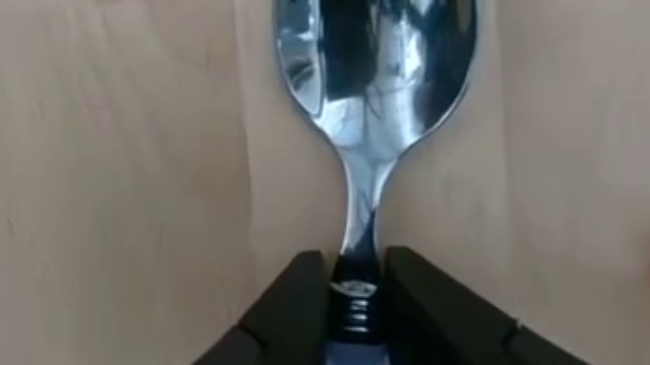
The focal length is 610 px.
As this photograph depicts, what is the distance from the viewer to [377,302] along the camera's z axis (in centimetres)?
9.5

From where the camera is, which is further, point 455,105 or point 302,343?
point 455,105

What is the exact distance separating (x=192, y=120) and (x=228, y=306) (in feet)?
0.105

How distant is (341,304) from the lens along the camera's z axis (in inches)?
3.67

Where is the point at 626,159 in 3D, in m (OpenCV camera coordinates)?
(0.049, -0.004, 0.101)

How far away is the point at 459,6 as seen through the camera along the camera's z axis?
90 millimetres

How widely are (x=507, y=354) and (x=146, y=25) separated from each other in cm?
7.3

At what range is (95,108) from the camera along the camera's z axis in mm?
98

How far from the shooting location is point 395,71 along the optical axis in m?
0.090

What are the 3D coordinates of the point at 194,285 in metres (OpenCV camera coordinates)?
(-0.022, 0.017, 0.101)

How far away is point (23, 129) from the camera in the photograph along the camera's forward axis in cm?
9.8

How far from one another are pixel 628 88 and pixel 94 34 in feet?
0.289

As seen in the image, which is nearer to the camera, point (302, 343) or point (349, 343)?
point (302, 343)

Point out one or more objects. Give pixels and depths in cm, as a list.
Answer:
- spoon (373,8): 8.9 cm

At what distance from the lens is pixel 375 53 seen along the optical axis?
0.295 feet

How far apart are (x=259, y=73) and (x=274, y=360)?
1.87 inches

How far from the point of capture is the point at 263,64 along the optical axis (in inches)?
3.73
